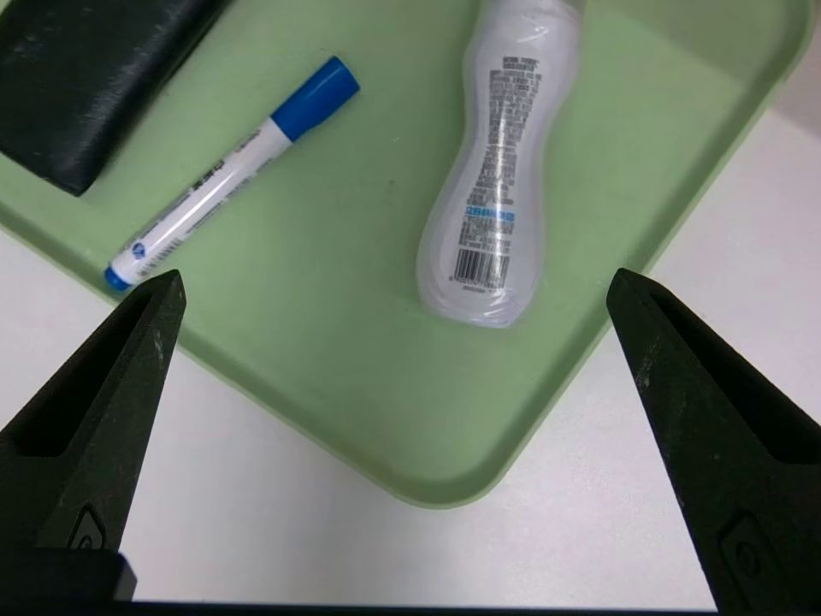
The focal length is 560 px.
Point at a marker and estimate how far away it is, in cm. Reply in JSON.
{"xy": [325, 92], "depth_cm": 23.3}
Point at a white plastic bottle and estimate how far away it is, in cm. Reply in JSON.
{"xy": [481, 251], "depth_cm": 20.7}
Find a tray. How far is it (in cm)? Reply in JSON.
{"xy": [420, 392], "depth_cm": 25.1}
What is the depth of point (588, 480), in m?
0.245
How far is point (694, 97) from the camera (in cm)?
22.7
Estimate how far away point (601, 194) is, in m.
0.234
